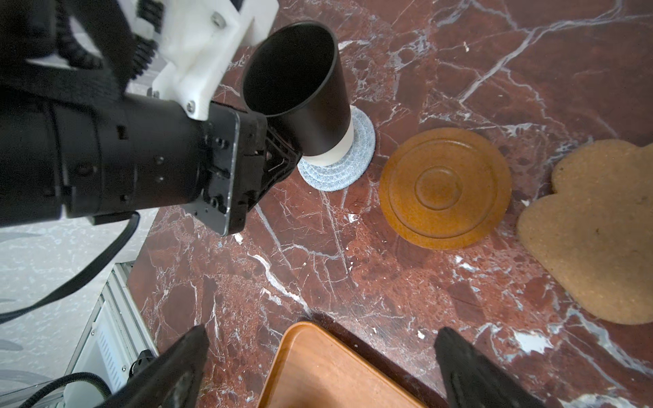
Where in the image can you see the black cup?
(300, 88)

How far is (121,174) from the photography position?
0.101 m

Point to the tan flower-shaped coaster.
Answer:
(593,240)

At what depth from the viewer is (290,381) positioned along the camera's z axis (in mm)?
259

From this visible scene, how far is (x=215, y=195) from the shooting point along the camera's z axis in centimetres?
13.1

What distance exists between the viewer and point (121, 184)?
10.2 cm

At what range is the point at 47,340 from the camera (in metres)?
0.481

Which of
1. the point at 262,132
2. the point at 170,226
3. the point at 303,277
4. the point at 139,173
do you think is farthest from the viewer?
the point at 170,226

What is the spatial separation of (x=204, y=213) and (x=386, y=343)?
0.199 m

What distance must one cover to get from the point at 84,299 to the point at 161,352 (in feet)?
0.910

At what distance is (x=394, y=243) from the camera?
0.776 feet

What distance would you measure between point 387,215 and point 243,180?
0.157 metres

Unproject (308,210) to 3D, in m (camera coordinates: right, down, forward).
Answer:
(-0.011, 0.007, 0.293)

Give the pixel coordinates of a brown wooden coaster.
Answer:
[445, 187]

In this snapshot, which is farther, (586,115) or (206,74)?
(586,115)

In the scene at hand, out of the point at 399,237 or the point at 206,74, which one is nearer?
the point at 206,74

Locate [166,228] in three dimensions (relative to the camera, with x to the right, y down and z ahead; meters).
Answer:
(-0.288, 0.041, 0.441)

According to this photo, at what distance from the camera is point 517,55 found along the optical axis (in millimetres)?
214

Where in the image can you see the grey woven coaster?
[353,166]

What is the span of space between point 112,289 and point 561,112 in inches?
29.76

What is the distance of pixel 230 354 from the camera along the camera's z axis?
31.1 cm
